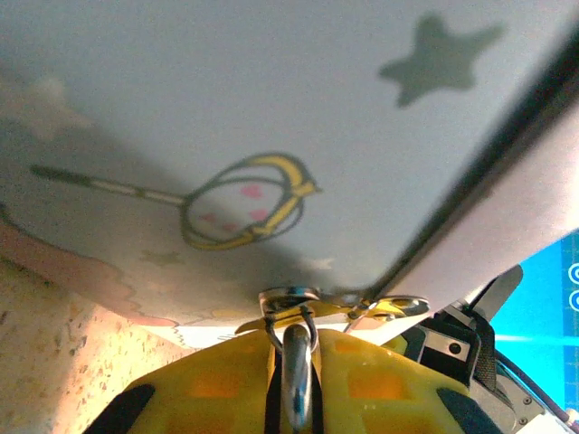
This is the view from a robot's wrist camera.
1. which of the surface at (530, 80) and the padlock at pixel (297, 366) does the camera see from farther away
the padlock at pixel (297, 366)
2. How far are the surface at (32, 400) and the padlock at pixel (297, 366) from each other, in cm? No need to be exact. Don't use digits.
five centimetres
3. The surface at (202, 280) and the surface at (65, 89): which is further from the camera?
the surface at (202, 280)
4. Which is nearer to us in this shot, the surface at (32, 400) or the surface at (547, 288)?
the surface at (32, 400)
